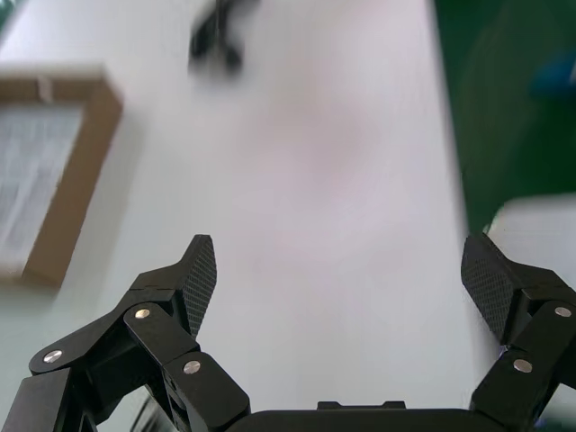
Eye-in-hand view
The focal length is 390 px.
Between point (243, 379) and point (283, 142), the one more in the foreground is point (243, 379).
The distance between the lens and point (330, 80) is 462 millimeters.
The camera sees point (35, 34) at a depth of 567 millimeters.
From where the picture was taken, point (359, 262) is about 358 millimeters away.
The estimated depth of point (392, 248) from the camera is 359 millimeters.
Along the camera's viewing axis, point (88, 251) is 406 millimeters out.
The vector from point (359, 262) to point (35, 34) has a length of 554 millimeters.
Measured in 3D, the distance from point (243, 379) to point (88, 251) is 208 millimeters.
